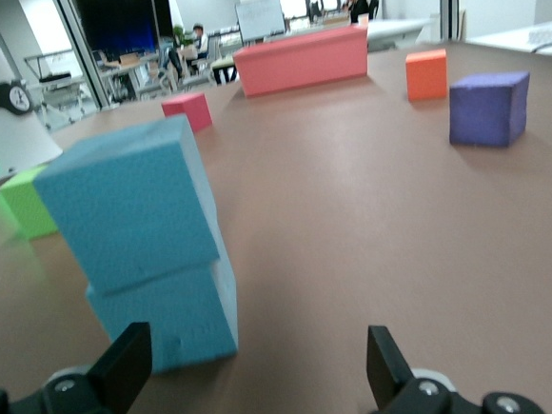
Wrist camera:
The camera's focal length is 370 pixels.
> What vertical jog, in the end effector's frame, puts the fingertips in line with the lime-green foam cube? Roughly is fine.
3 cm up
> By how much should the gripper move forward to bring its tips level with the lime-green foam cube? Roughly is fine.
21 cm
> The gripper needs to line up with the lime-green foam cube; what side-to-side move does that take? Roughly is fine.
25 cm to the left
